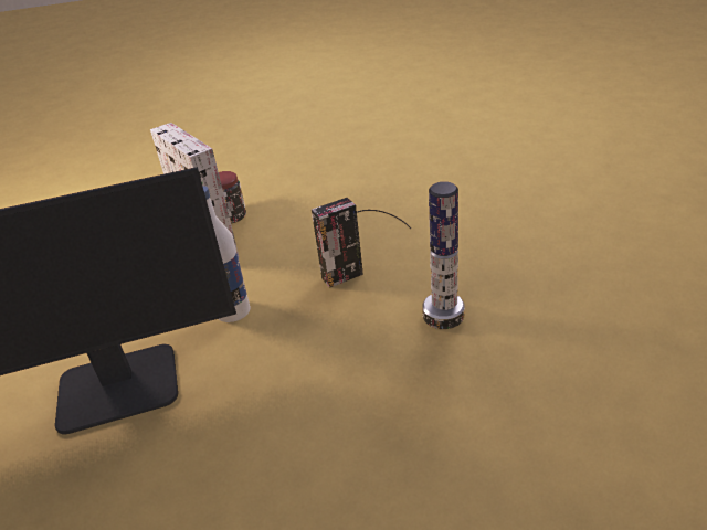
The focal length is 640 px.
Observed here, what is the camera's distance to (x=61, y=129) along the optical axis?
230.2cm

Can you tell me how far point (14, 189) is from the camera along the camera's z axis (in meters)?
1.954

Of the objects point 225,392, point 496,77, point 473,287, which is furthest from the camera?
point 496,77

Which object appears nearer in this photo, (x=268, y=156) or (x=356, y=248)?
(x=356, y=248)

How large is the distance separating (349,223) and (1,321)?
66.9 centimetres

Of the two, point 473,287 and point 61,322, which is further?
point 473,287

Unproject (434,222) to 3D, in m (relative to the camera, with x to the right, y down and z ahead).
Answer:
(0.147, -0.077, 1.151)

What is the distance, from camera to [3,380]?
4.199ft

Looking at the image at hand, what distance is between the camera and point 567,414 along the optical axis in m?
1.079

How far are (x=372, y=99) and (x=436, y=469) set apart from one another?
1.549m

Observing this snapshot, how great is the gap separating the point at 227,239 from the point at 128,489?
484 millimetres

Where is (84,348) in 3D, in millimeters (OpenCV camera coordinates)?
(-483, 150, 1155)

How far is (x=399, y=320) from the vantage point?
131.1 centimetres

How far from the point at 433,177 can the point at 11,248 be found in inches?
43.41

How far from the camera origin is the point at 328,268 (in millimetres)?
1391

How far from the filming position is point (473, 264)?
144.1 cm

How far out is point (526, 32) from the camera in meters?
2.711
